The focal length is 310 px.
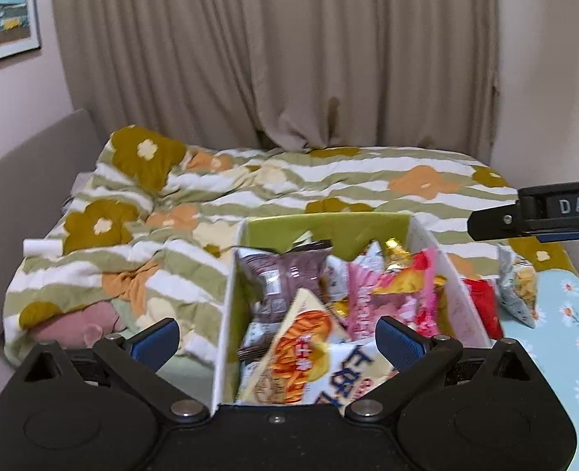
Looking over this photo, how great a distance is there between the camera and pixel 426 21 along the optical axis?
41.99 inches

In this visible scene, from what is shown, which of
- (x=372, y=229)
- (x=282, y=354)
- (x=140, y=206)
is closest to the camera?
(x=282, y=354)

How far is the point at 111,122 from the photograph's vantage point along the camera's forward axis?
4.310 ft

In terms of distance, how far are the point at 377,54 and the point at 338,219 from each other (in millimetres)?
1187

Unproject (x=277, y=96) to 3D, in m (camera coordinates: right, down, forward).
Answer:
(-0.049, -0.623, 1.270)

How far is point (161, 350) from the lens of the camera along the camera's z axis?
0.374 ft

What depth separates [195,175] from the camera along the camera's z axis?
1.09 metres

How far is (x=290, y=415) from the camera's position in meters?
0.06

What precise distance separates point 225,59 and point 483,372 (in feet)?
4.71

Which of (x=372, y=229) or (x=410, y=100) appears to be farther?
(x=410, y=100)

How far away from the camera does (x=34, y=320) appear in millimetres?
542

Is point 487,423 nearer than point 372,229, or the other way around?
point 487,423

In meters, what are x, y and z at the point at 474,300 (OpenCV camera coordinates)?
(0.249, 0.083, 0.348)

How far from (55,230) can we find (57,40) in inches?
42.43

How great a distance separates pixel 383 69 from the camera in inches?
50.24

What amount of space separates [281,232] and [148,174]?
850mm

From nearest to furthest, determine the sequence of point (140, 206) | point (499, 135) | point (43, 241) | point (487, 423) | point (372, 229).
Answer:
point (487, 423)
point (372, 229)
point (43, 241)
point (140, 206)
point (499, 135)

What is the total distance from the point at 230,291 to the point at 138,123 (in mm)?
1405

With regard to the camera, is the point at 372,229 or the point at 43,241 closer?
the point at 372,229

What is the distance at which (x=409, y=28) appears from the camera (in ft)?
3.65

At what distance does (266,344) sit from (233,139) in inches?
53.23

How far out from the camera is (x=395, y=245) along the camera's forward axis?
34.6cm

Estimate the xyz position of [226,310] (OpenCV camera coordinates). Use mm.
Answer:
(-61, 73, 286)
